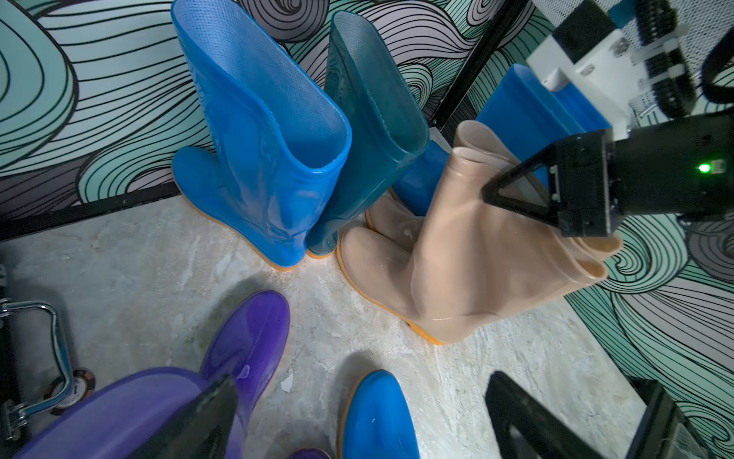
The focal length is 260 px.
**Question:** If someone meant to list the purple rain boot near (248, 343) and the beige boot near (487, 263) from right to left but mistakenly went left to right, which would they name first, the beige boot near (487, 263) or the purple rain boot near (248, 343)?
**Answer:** The purple rain boot

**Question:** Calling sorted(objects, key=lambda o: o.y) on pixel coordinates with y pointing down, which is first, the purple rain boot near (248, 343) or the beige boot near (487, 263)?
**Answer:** The beige boot

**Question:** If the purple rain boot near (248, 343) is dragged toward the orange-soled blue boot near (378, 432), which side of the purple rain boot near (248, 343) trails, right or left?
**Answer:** Left

